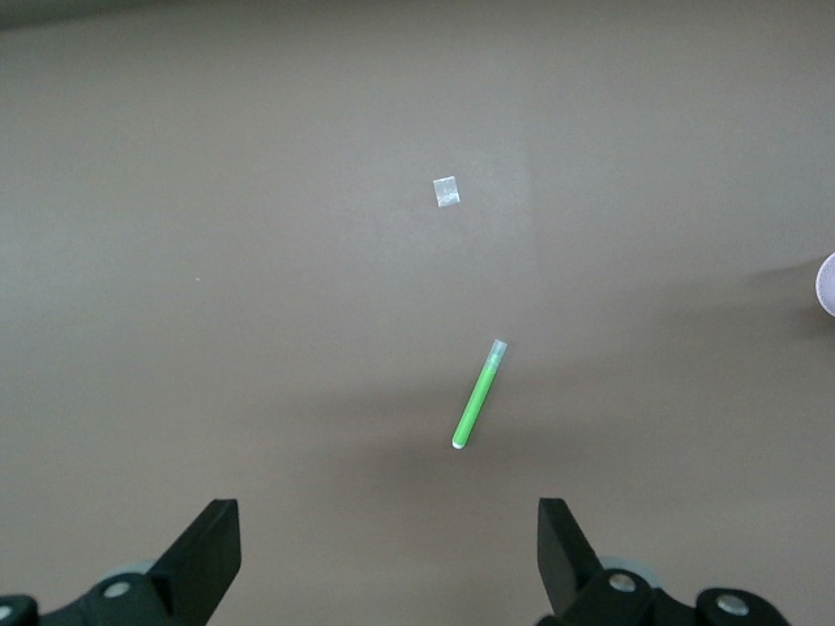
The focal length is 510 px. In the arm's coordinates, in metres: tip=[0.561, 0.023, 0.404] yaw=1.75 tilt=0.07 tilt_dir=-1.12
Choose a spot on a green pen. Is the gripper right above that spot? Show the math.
Green pen: pixel (479, 395)
Going straight down, the gripper lands at: (439, 333)
Error right in the picture ≈ 0.044 m
Error up in the picture ≈ -0.070 m
Picture right, in the arm's axes = (cos(yaw), sin(yaw)) = (cos(1.75), sin(1.75)) = (-0.178, 0.984)
Picture up, in the arm's axes = (-sin(yaw), cos(yaw)) = (-0.984, -0.178)
Move = error right · picture right + error up · picture up = 0.044 · (-0.178, 0.984) + (-0.070) · (-0.984, -0.178) = (0.061, 0.056) m
Target = tip + move = (0.561, 0.023) + (0.061, 0.056) = (0.622, 0.079) m
Length of the move = √(0.061² + 0.056²) = 0.083 m
Lined up (within 0.02 m)? 0.083 ≥ 0.02, so no
